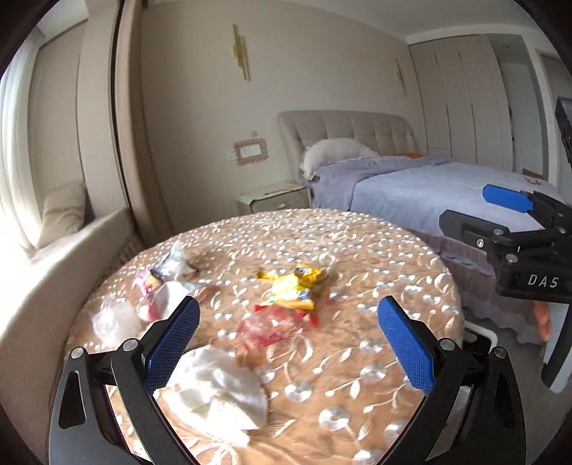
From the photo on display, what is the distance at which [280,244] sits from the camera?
47.7 centimetres

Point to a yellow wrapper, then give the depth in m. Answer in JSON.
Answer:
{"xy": [295, 285], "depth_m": 0.275}

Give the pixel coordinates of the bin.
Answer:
[481,333]

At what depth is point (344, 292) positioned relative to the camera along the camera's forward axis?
0.975 feet

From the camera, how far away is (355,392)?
0.156 m

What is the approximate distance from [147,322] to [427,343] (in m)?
0.352

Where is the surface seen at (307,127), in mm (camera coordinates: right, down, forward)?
(175, -957, 1703)

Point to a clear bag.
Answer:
(114, 322)

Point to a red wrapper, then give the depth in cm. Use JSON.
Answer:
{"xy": [271, 327], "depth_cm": 21.6}

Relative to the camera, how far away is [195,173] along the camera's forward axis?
1.509 metres

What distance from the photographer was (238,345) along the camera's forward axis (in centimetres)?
23.5

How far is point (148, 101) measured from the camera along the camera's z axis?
114.7cm

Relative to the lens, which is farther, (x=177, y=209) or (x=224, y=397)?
(x=177, y=209)

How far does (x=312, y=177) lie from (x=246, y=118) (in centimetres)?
73.3

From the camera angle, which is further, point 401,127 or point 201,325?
point 401,127

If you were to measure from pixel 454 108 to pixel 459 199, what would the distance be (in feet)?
9.037

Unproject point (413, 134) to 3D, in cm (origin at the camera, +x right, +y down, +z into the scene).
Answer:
(175.9, -147.2, 246.6)

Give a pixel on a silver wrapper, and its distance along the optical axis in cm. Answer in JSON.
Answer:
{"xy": [171, 263], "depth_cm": 35.8}

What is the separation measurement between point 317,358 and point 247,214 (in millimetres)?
1402

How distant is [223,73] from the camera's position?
52.73 inches

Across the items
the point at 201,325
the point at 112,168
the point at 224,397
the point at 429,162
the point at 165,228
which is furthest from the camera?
the point at 429,162

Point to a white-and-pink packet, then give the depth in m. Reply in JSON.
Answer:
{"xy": [160, 296], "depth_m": 0.289}

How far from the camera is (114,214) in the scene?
841 mm
